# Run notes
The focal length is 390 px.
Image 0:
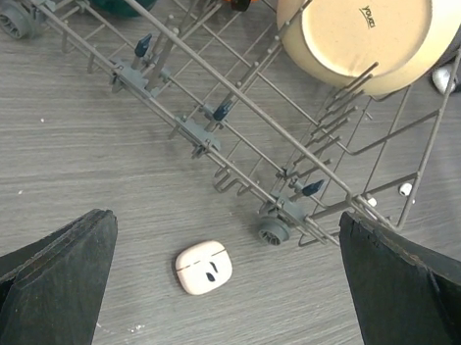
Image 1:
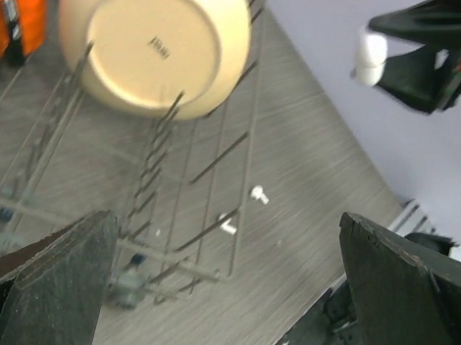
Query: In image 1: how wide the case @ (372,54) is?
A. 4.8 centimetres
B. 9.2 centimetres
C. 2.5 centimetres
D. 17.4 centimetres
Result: C
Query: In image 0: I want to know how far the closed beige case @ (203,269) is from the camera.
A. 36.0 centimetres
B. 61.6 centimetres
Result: A
